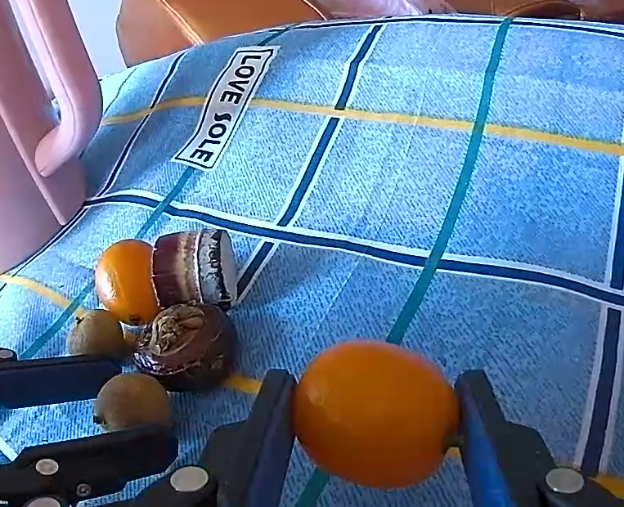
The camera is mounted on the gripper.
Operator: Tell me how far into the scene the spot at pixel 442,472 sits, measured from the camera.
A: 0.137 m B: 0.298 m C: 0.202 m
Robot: A
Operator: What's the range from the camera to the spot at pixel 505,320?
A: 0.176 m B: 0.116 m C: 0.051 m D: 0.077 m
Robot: A
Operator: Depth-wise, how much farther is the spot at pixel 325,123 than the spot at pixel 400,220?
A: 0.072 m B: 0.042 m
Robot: B
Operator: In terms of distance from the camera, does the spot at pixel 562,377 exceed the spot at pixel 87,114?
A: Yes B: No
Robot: B
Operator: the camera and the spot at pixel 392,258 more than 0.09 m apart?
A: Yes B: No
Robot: A
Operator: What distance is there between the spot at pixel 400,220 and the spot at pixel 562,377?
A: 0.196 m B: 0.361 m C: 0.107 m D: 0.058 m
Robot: C
